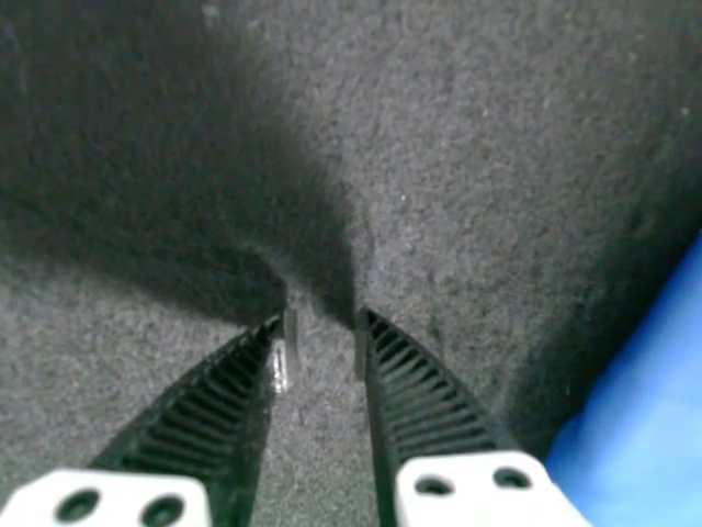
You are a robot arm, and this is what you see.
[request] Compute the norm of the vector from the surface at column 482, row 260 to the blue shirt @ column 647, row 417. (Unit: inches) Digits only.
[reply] 2.1
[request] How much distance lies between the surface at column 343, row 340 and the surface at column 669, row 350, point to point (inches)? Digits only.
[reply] 2.9
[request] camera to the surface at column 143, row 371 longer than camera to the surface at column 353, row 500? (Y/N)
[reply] N
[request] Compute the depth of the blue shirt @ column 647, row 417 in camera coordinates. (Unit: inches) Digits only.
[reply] 4.5
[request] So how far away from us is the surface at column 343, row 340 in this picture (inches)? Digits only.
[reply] 4.4
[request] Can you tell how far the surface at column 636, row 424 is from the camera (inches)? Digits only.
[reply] 4.5
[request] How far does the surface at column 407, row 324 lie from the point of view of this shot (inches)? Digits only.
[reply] 4.5
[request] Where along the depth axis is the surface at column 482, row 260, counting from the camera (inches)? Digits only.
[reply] 4.4
